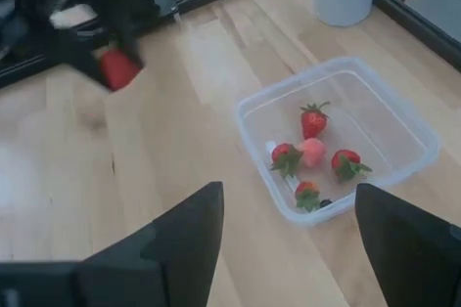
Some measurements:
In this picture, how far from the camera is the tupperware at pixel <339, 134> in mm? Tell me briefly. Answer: From the viewpoint of this photo, the tupperware at pixel <339, 134> is 399 millimeters away.
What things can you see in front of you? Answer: I can see a clear plastic container holding strawberries, a pink round object and a small dark item, plus part of a pale cup-like object, a blurry dark gripper-like shape with something red, and my own black gripper fingers.
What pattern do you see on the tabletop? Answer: Wood grain in plank-like strips
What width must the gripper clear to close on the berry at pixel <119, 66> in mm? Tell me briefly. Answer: Width-wise, the berry at pixel <119, 66> comes in at 36 millimeters.
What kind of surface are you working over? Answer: I'm working over a light-coloured wooden surface.
